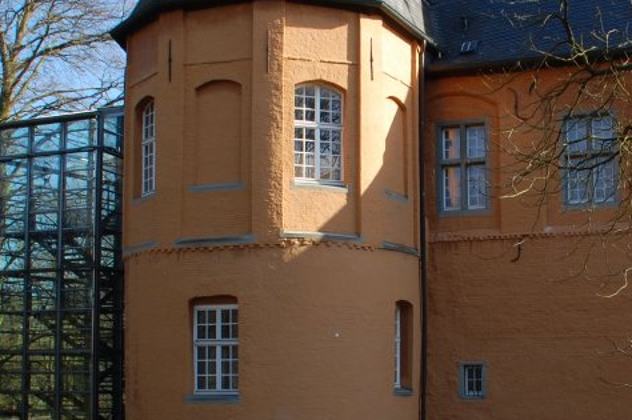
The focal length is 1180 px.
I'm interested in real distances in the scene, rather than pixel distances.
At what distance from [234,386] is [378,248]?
268 centimetres

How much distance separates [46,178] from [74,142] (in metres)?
0.82

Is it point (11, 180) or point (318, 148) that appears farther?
point (11, 180)

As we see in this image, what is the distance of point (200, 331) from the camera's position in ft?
51.6

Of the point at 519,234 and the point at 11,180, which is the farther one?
the point at 11,180

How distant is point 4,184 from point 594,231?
10.9 meters

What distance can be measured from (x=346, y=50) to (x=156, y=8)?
2.65 meters

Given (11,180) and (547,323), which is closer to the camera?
(547,323)

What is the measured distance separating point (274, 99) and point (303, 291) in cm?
255

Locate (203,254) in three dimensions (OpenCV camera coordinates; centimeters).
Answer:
(-148, 58, 1558)

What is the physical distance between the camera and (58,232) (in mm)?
20613

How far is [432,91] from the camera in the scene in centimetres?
1771

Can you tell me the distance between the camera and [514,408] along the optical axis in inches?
646

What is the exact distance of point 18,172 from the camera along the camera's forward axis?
21450 millimetres

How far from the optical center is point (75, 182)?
20.7 m

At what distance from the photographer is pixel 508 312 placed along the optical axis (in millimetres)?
16666

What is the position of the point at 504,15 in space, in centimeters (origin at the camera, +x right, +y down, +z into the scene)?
(281, -289, 1761)

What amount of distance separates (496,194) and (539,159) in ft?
30.9

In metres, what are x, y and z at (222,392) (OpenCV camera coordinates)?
(-1.22, 2.38, 15.31)

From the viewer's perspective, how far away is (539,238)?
16.6 metres

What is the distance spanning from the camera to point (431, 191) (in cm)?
1737
